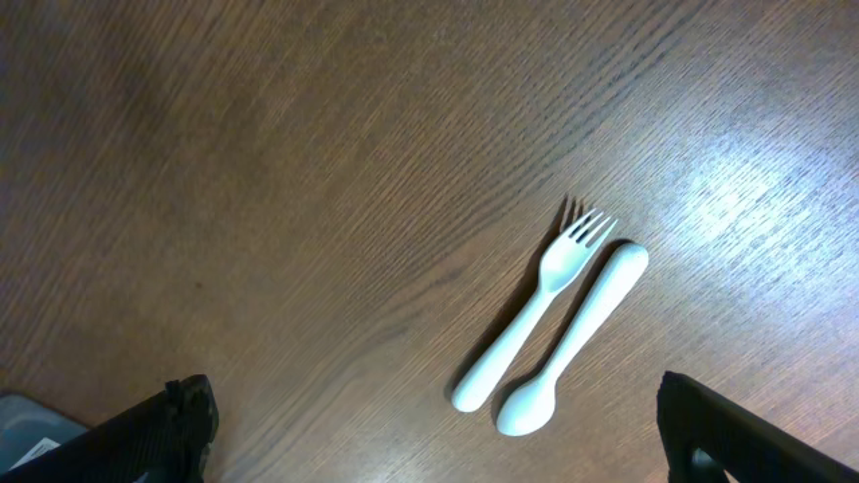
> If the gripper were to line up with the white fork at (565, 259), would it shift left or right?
Going by the photo, right.
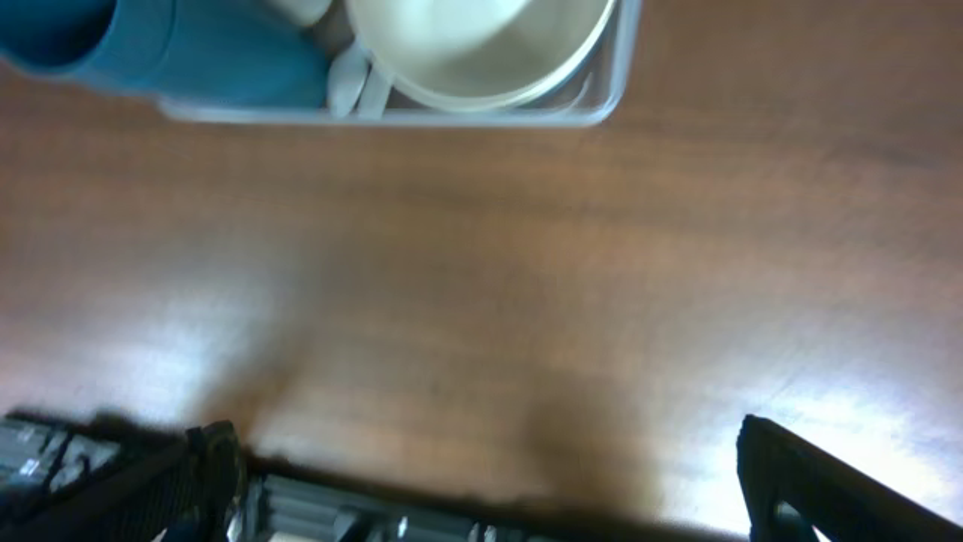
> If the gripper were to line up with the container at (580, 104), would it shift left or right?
Going by the photo, right.
